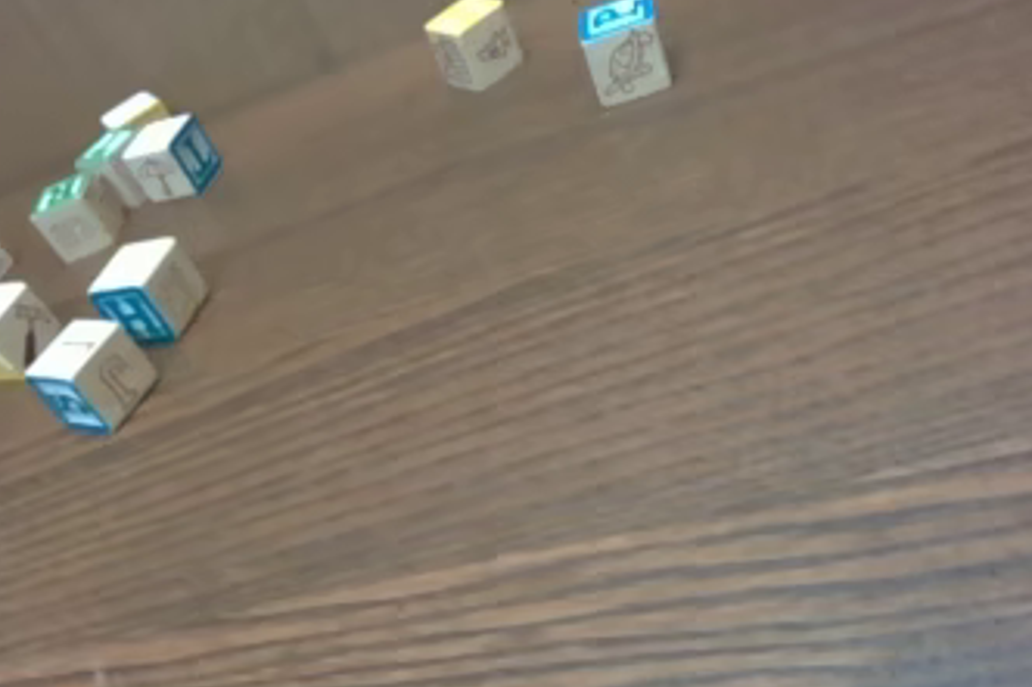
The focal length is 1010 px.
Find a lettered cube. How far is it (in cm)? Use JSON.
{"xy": [617, 26], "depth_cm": 39.2}
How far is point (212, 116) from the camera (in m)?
0.581
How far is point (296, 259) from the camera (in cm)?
42.5
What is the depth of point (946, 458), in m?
0.238
